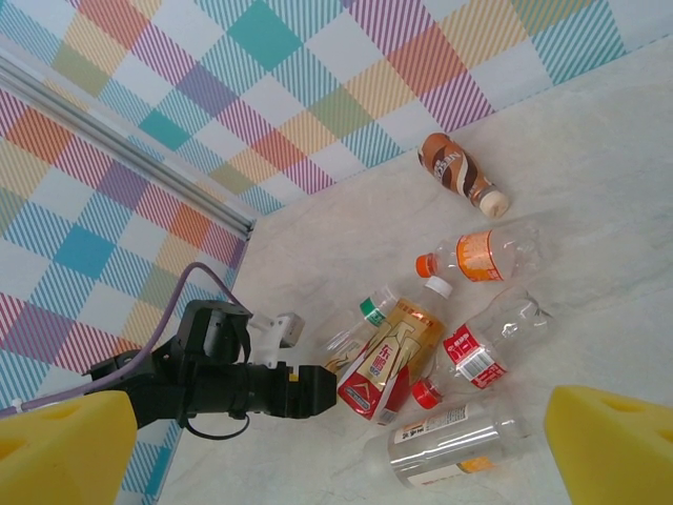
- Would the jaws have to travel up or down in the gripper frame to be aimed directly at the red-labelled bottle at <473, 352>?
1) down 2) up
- 1)
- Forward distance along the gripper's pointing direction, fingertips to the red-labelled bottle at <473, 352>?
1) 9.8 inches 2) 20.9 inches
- 1)
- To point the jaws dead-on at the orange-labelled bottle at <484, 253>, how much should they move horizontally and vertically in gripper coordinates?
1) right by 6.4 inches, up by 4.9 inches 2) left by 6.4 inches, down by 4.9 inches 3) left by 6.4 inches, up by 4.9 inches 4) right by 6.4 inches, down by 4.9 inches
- 4)
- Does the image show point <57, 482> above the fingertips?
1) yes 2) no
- 2)
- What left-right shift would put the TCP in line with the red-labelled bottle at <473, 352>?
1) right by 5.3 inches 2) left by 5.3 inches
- 1)
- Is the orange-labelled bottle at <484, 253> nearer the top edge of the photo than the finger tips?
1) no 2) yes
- 2)
